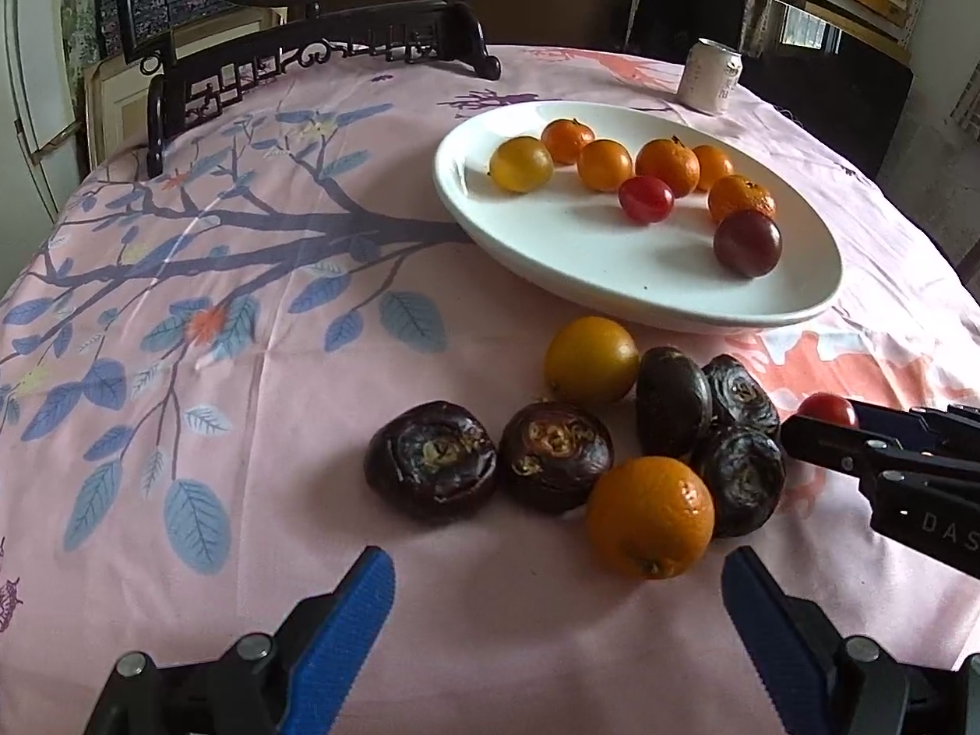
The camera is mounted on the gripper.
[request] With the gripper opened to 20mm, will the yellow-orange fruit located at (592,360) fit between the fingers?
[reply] No.
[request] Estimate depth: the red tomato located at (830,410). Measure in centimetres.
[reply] The camera is 18cm from the red tomato located at (830,410).
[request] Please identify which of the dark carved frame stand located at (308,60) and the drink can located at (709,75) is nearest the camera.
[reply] It's the dark carved frame stand.
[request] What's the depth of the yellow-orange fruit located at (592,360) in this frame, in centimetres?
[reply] Somewhere near 17cm.
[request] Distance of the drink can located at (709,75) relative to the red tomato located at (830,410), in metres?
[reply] 0.46m or so.
